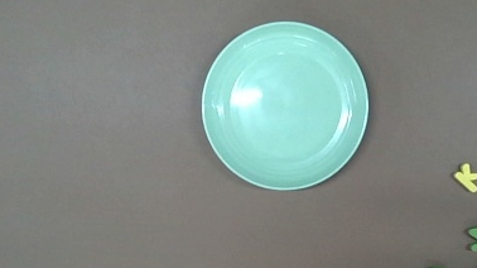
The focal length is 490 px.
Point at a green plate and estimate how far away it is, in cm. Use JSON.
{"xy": [284, 96], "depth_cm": 60.5}
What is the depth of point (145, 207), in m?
0.632
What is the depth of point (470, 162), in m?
0.610
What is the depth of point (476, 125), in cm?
60.5
